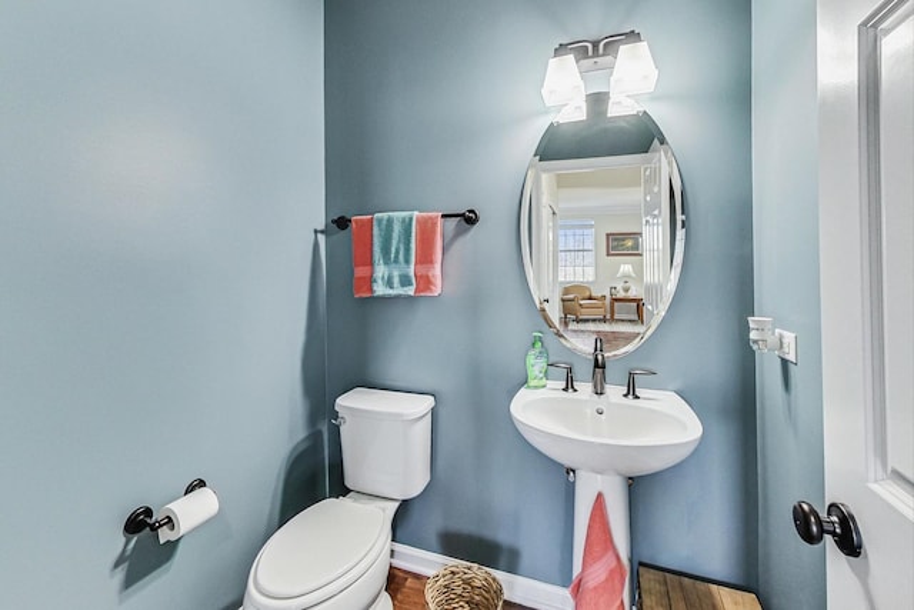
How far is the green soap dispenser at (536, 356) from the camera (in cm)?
149.4
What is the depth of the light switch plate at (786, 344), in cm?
102.1
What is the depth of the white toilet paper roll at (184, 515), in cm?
114.9
